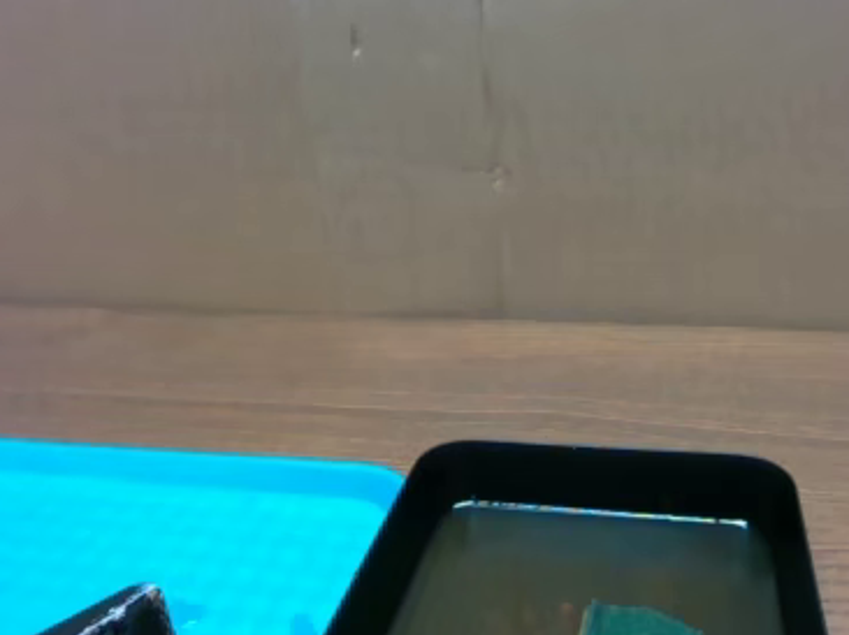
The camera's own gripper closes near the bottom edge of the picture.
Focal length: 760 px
- The tray seen at (532, 529) is how far from the camera, in inches? Return JSON.
- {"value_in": 15.3}
